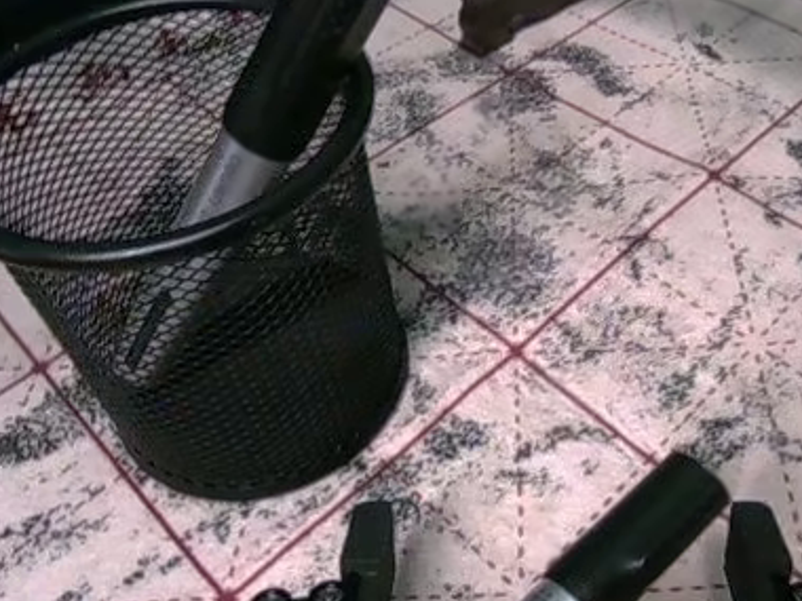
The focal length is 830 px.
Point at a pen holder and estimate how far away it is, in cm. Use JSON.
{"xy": [169, 268], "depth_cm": 15.6}
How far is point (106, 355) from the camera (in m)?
0.172
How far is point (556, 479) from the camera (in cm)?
22.0
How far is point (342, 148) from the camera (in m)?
0.162
